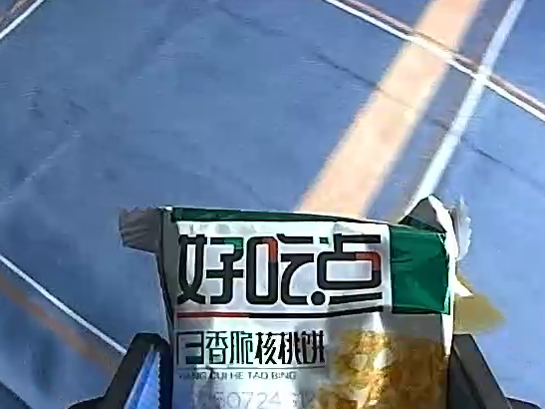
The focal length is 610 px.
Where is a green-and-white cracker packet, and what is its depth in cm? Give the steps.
Pixel: (309, 327)
Edge pixels: (174, 356), (449, 346)
Span in pixels = sqrt((449 - 174)^2 + (356 - 346)^2) = 275 px
True span: about 5.2 cm
Distance = focal length * true span / span in pixels = 610 * 5.2 / 275 = 11.5 cm
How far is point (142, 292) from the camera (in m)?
0.245
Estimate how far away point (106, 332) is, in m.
0.234
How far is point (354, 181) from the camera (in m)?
0.284
